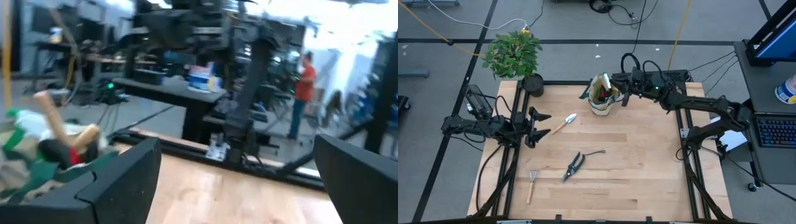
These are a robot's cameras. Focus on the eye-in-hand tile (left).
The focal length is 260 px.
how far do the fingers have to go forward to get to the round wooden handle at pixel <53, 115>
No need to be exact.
23 centimetres along the approach axis.

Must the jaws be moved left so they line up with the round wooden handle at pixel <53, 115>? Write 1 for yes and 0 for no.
1

